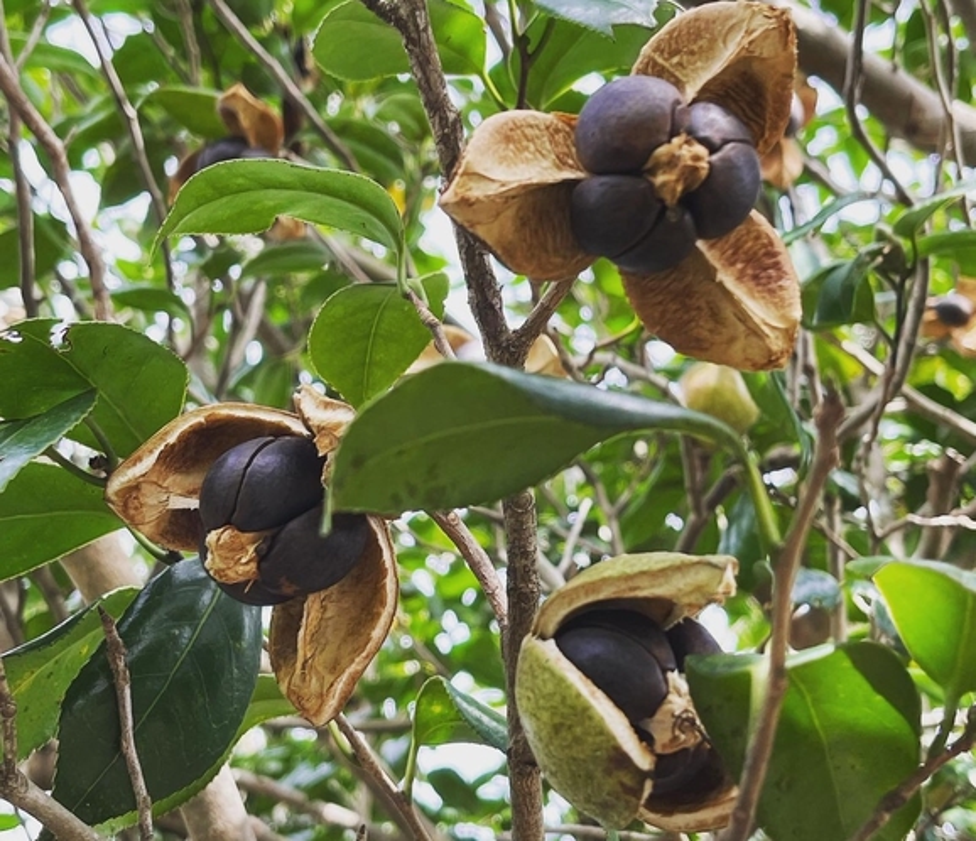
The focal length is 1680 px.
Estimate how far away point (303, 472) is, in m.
0.25
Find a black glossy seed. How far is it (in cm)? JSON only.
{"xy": [262, 483], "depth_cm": 24.5}
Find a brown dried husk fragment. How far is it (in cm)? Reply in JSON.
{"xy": [335, 632], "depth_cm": 25.6}
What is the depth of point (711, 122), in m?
0.25
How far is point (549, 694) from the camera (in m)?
0.22
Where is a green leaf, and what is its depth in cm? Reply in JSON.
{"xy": [487, 436], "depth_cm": 20.9}
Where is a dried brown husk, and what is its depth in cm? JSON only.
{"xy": [299, 623], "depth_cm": 26.1}
